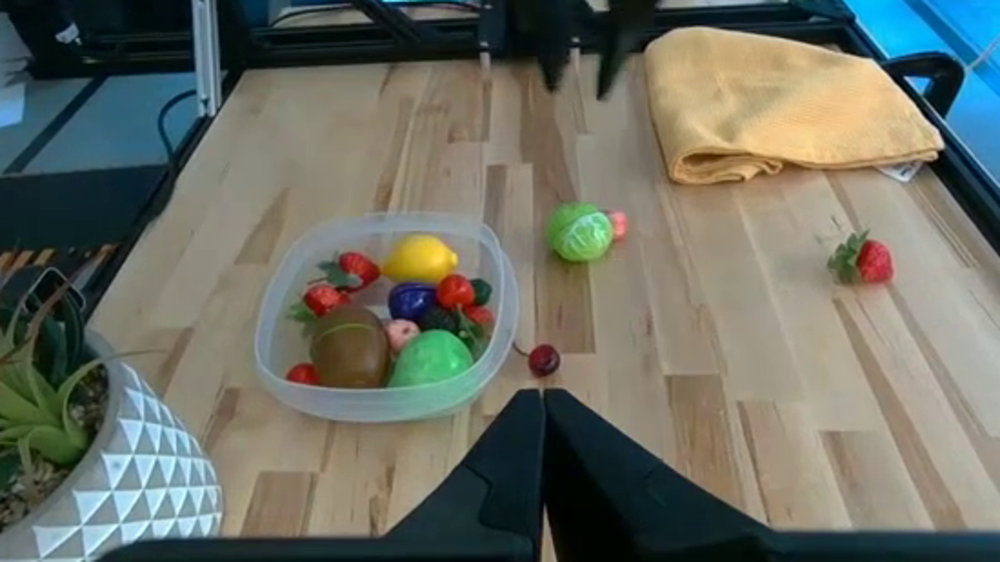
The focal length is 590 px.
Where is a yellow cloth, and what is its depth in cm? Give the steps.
Position in the image: (791, 95)
Endpoints: (650, 111), (898, 85)
Span in pixels = sqrt((898 - 650)^2 + (111 - 85)^2) = 249 px
True span: about 23.2 cm
Distance from the camera = focal length * true span / span in pixels = 590 * 23.2 / 249 = 55.0 cm
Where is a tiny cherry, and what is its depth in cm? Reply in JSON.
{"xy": [542, 362], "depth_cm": 40.0}
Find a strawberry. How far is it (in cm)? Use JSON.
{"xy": [864, 259], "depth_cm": 42.8}
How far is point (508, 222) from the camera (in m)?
0.509
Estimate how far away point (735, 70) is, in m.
0.592
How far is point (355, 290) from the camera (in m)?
0.447
